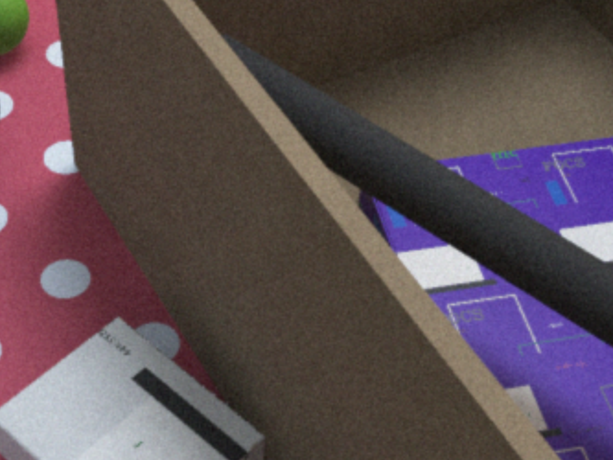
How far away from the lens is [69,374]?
0.460m

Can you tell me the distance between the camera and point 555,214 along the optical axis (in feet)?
1.771

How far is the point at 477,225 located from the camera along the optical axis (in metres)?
0.438

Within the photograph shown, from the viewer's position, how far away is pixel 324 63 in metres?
0.607

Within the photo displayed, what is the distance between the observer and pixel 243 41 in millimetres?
565

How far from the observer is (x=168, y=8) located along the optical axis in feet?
1.274

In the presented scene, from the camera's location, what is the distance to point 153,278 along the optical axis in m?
0.520
